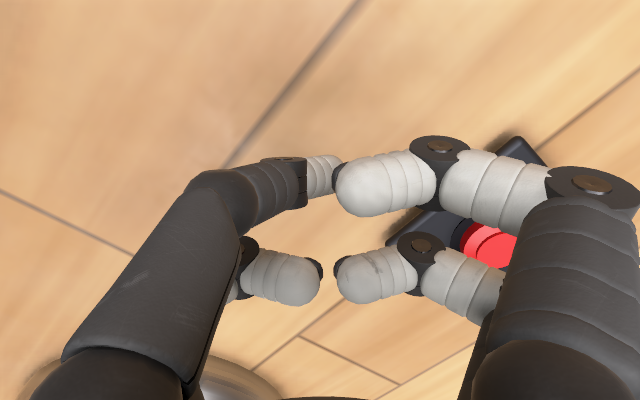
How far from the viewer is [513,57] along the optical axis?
166 mm

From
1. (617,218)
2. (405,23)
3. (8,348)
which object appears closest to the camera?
(617,218)

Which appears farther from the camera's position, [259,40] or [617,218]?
[259,40]

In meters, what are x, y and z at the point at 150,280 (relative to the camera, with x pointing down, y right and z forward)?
(0.013, -0.027, 0.054)

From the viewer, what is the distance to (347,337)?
28.4cm

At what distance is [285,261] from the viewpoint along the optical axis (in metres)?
0.110

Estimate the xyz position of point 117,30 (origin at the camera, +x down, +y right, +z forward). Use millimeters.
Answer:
(-77, -92, 152)

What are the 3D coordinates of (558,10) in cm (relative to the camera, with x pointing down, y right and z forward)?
(-8.8, 11.1, 15.6)

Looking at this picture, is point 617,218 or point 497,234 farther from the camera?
point 497,234

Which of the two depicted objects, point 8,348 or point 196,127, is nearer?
point 196,127

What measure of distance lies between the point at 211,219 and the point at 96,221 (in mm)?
183

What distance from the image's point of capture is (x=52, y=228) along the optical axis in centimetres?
21.0

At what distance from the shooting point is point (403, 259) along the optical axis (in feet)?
0.358

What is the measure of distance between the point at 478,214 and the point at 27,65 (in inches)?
8.04

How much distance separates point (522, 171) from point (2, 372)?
41.5 cm

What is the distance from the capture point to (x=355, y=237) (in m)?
0.225

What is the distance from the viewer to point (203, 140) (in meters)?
0.183

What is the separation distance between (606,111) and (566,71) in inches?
1.49

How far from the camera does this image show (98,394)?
0.040m

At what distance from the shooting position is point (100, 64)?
0.523 feet

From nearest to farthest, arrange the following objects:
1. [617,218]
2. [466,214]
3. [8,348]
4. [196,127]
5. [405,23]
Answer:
1. [617,218]
2. [466,214]
3. [405,23]
4. [196,127]
5. [8,348]

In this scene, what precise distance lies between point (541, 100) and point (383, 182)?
148 millimetres

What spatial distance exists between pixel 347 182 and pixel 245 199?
2.6 centimetres
